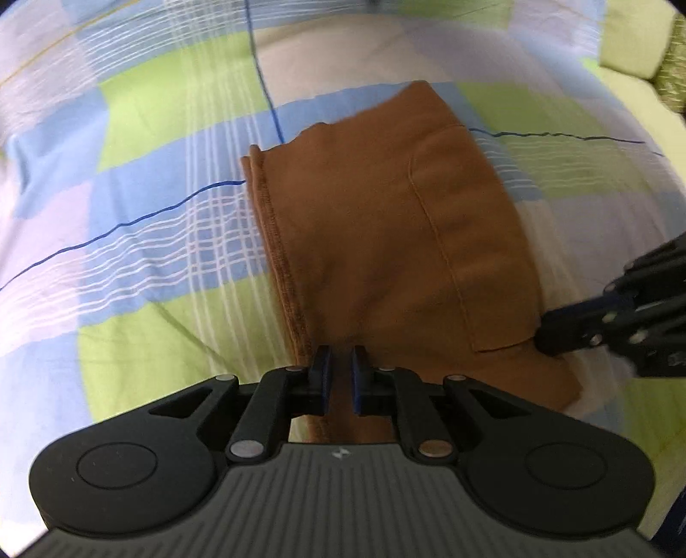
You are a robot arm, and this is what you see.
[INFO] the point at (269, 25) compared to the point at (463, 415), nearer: the point at (463, 415)
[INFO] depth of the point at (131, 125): 26 cm
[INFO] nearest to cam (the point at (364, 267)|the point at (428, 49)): the point at (364, 267)
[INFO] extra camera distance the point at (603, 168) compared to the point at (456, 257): 6 cm
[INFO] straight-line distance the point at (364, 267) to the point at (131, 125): 30 cm
